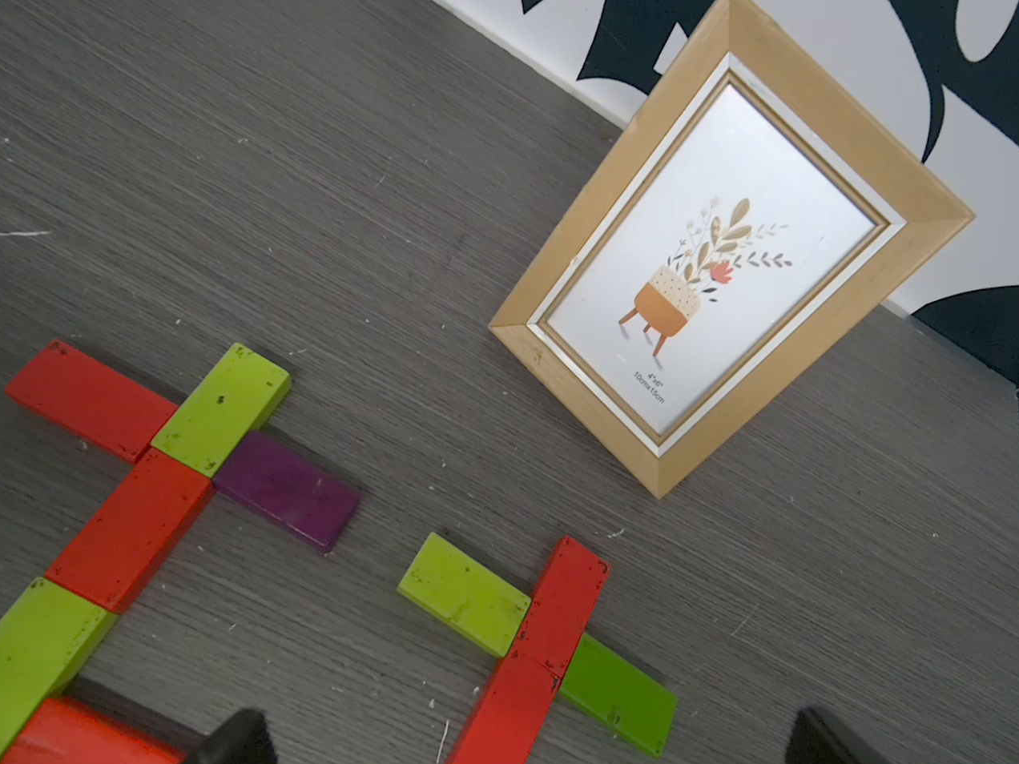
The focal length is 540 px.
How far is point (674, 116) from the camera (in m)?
0.25
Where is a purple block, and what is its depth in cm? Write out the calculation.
Pixel: (267, 477)
Edge pixels: (231, 456), (344, 525)
Size in pixels = √((344 - 231)² + (525 - 456)²) = 132 px
Actual size ≈ 5.9 cm
Distance = focal length · actual size / size in pixels = 540 · 5.9 / 132 = 24.1 cm
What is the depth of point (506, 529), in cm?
29.2
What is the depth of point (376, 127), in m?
0.37
